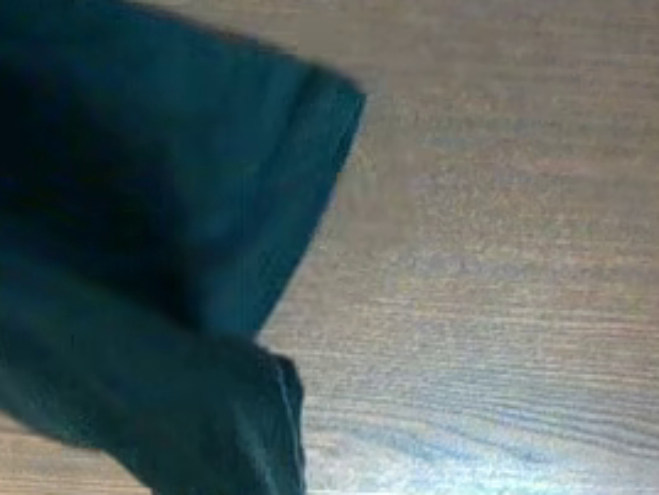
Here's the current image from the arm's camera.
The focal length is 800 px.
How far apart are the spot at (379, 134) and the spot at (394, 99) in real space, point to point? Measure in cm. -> Around 1.7 centimeters
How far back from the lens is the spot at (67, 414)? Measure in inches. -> Around 13.2 inches
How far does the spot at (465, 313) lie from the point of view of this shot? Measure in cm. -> Around 37.7 centimeters
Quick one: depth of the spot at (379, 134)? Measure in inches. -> Around 14.7 inches
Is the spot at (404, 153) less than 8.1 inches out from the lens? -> No
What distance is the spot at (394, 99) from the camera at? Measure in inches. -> Around 14.8 inches
